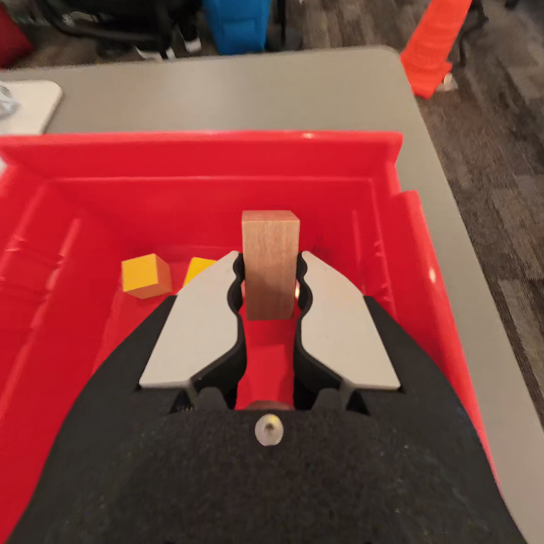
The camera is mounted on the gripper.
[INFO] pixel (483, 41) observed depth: 55.1 inches.
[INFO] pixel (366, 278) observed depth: 5.2 inches.
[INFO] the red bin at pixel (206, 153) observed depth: 4.8 inches.
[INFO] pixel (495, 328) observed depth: 6.8 inches.
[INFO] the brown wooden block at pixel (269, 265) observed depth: 4.7 inches.
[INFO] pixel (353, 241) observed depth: 5.9 inches.
